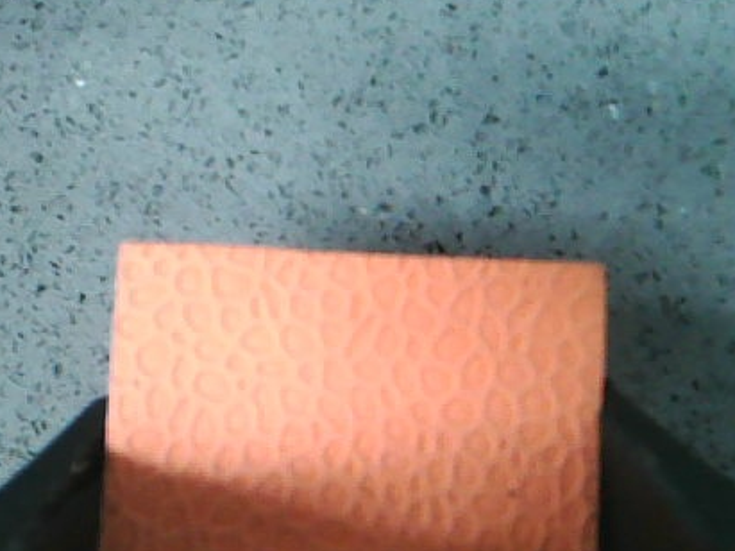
(1) So is the point at (499,29) further from the camera than 30 centimetres, would you say?
Solution: No
(2) Measure the straight-line distance from the point at (101,290) to the point at (499,29). Measure in cm. Number only.
Solution: 11
(3) I want the depth gap: how far behind the point at (521,428) is the point at (101,290), in cm? Number only.
Solution: 10
(4) I want to know how far the point at (633,160) is from the camera. Measure in cm. Number only.
Solution: 19
(5) Given 8.4 centimetres, is the point at (458,129) nearer the camera than that?
Solution: No
